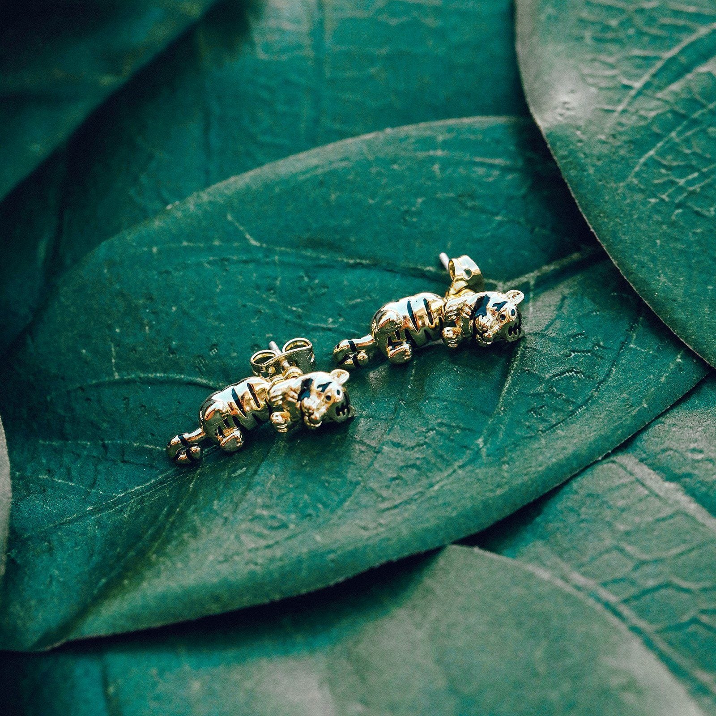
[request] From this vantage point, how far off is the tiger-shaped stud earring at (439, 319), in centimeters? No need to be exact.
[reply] It's about 9cm away.
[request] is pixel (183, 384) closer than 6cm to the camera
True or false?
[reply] False.
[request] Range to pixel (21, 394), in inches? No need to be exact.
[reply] Looks like 4in.
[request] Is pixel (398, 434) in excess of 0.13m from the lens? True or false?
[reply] False.
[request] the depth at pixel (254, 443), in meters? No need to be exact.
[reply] The camera is 0.09m from pixel (254, 443).
